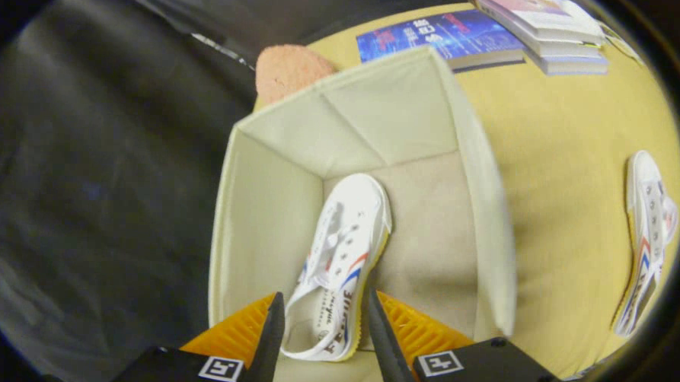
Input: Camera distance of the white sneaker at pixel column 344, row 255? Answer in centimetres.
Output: The white sneaker at pixel column 344, row 255 lies at roughly 23.5 cm from the camera.
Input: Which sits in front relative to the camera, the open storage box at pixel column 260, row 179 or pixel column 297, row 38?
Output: The open storage box at pixel column 260, row 179 and pixel column 297, row 38 differ in depth, and the closer of them is the open storage box at pixel column 260, row 179.
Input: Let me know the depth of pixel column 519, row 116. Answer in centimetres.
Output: Relative to the camera, pixel column 519, row 116 sits at a depth of 24.1 cm.
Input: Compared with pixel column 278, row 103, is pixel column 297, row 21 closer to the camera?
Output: No
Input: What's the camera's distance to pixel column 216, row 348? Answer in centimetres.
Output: The distance from the camera to pixel column 216, row 348 is 7.5 cm.
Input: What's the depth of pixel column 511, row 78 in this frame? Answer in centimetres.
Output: The distance from the camera to pixel column 511, row 78 is 25.8 cm.
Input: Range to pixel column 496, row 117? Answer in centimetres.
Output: Relative to the camera, pixel column 496, row 117 sits at a depth of 25.8 cm.
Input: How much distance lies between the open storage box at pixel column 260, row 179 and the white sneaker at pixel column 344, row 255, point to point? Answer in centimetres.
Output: The direct distance between the open storage box at pixel column 260, row 179 and the white sneaker at pixel column 344, row 255 works out to 11.8 cm.
